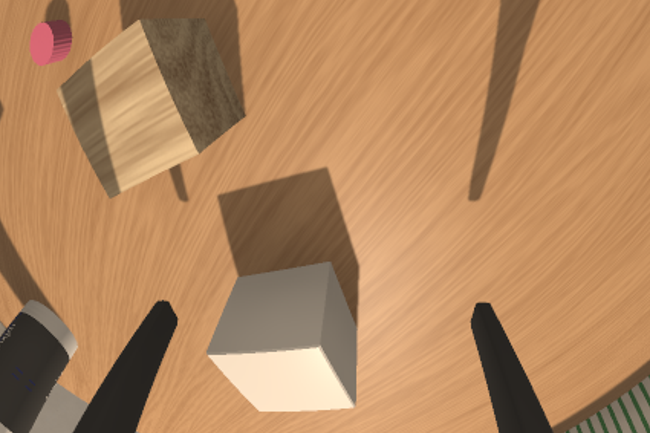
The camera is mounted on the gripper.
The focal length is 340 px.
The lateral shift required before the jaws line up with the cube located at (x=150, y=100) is 3.7cm to the left.
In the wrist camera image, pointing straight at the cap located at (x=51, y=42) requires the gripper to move up.
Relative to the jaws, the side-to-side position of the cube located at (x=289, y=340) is 0.8cm to the left.
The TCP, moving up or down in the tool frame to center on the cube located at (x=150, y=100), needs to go 7.6cm up.
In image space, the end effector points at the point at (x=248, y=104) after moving up.
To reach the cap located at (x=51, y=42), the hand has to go left.
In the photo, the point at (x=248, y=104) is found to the left of the gripper.
